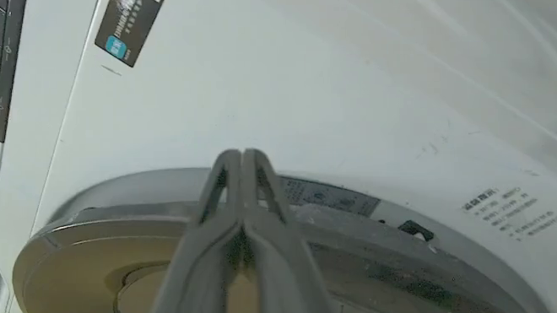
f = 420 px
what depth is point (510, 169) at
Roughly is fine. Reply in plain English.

I'd estimate 9 inches.

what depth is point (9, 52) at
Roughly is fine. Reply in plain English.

I'd estimate 10 inches.

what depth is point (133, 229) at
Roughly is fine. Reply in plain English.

I'd estimate 11 inches.

